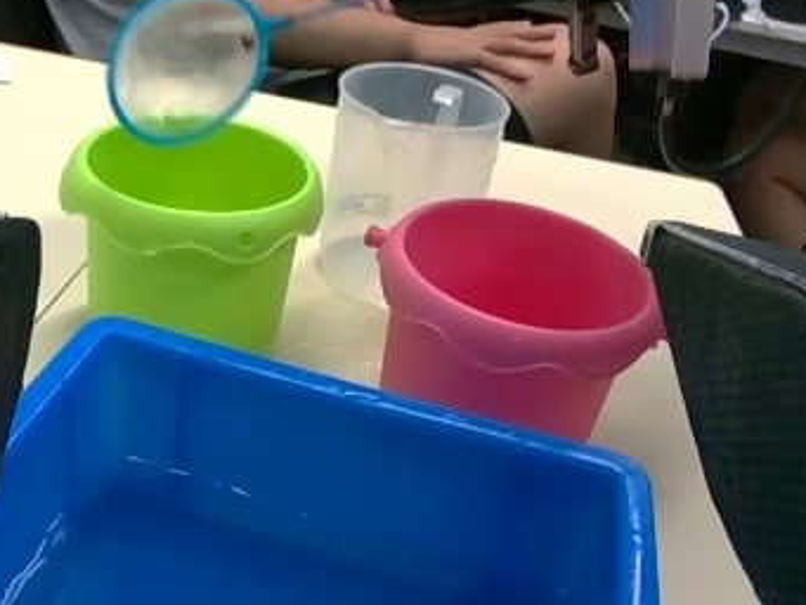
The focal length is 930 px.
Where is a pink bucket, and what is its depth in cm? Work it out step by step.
Location: (502, 355)
Opposite edges: (381, 278), (649, 349)
Size in pixels = √((649 - 381)² + (349 - 278)²) = 277 px
True size ≈ 10.7 cm
Distance from the camera = focal length × true size / size in pixels = 930 × 10.7 / 277 = 35.9 cm
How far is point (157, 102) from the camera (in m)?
0.419
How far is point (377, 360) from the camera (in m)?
0.469
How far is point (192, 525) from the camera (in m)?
0.335
